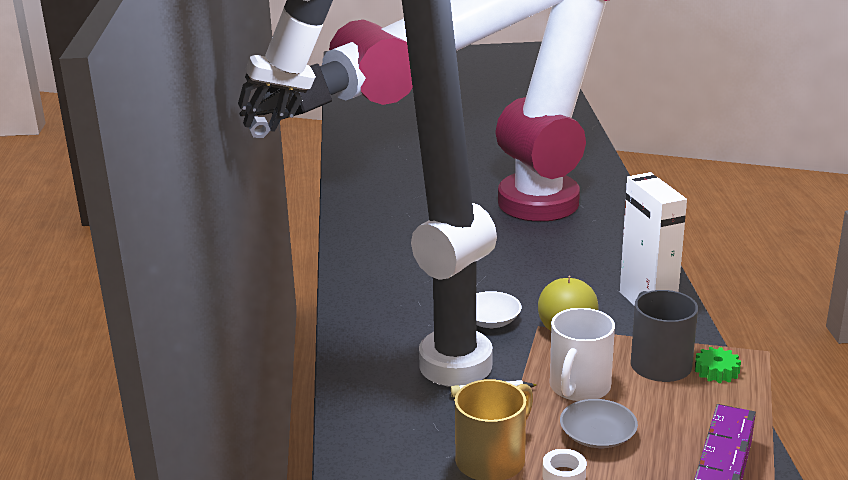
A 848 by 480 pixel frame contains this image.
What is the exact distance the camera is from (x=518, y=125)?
179.4 centimetres

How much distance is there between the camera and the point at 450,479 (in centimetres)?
126.0

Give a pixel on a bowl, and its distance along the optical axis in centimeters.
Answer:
(496, 309), 157.4 centimeters

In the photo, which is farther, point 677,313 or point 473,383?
point 677,313

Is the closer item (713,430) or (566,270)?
(713,430)

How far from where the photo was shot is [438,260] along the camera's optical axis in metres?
1.345

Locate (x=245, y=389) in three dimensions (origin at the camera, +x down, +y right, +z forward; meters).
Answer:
(0.224, -0.268, 1.688)

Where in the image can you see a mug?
[491, 439]

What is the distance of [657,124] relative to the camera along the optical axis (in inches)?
148.39

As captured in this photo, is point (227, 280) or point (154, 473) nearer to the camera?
point (154, 473)

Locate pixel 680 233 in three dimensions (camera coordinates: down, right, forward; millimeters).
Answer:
(-9, 339, 1488)

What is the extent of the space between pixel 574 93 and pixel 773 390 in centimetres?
115.4

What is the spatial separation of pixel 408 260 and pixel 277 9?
2515 millimetres

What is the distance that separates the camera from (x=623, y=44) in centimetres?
368.3

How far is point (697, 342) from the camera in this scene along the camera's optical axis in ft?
4.907

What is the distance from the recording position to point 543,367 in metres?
1.452

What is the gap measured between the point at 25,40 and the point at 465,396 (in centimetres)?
321.8

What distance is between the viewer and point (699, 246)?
10.585 feet

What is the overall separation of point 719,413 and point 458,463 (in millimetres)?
304
